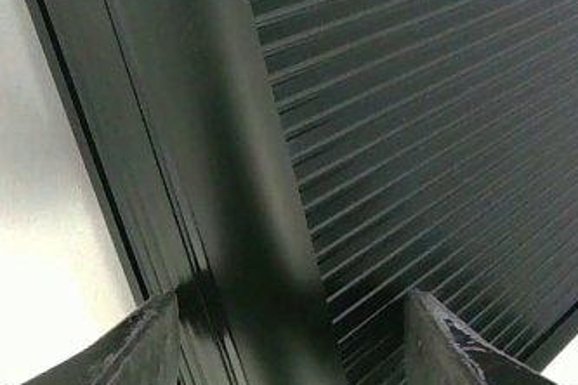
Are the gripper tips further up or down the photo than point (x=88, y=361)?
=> up
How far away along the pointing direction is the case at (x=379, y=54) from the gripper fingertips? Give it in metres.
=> 0.032 metres
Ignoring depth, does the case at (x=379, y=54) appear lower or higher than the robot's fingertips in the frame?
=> higher
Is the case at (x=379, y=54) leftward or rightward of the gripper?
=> right
